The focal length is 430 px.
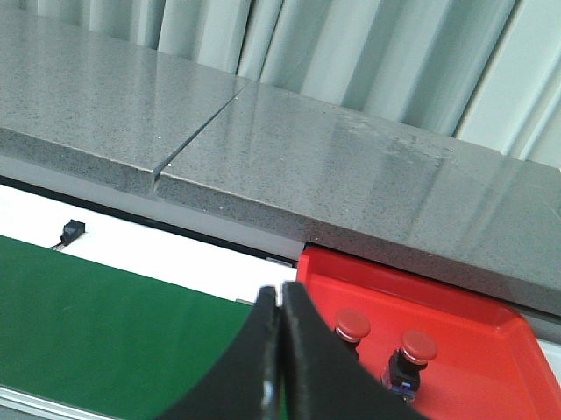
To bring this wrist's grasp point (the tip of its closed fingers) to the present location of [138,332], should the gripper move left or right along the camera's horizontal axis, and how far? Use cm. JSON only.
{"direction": "left", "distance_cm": 12.5}

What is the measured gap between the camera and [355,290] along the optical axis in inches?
24.22

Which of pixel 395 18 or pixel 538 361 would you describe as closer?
pixel 538 361

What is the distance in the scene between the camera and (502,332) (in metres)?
0.610

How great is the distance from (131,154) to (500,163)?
0.856m

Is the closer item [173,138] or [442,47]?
[173,138]

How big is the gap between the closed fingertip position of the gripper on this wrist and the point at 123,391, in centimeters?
27.0

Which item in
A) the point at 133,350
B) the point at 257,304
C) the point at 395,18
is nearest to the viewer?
the point at 257,304

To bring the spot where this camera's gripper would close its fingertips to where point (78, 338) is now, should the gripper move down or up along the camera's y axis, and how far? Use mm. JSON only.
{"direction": "down", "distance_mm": 83}

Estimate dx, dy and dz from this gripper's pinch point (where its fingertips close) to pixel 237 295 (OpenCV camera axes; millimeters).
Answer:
(-54, 90, 434)

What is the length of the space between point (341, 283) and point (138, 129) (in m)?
0.389

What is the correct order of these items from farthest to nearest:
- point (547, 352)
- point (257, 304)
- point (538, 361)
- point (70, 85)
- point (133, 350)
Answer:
point (70, 85) > point (547, 352) > point (538, 361) > point (133, 350) > point (257, 304)

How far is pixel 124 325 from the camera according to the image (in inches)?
15.10

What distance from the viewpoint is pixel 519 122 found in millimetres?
1092

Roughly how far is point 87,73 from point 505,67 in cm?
94.6

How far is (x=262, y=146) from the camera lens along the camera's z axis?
75.1 cm

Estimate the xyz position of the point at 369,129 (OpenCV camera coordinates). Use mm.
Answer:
(215, -165, 1013)

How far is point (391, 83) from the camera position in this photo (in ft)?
3.719

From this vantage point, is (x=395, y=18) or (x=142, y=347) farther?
(x=395, y=18)

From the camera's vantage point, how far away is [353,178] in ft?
2.398

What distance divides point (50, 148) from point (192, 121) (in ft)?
0.822

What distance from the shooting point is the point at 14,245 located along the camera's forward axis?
1.423 feet

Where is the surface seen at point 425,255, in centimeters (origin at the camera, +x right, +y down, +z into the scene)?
(19.8, 7.4, 58.0)

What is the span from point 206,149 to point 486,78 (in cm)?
77.8

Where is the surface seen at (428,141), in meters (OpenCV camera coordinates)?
(0.364, -0.143, 1.051)

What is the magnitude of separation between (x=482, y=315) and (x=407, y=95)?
674 millimetres

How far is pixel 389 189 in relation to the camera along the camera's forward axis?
729 mm
